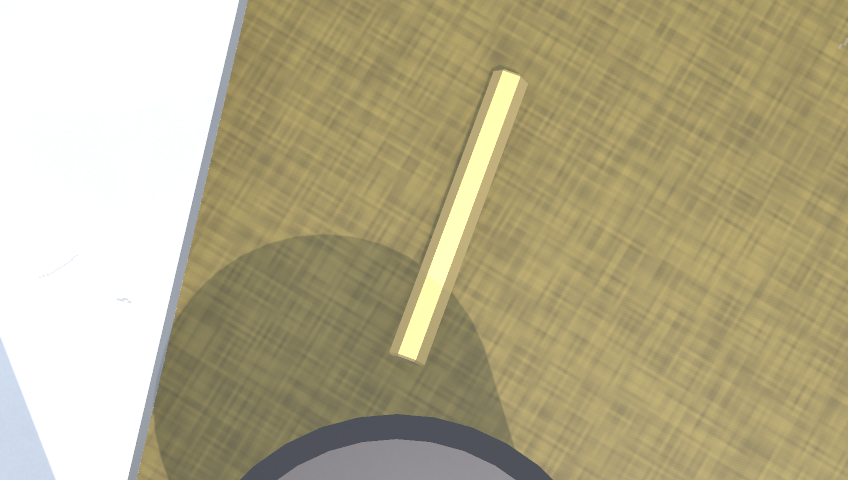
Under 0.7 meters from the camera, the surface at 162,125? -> Yes
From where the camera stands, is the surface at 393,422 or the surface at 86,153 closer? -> The surface at 393,422
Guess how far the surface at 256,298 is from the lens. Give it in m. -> 0.44 meters
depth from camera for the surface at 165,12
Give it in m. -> 0.43 meters
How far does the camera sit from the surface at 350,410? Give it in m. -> 0.43 meters
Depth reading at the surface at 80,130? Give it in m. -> 0.43 meters
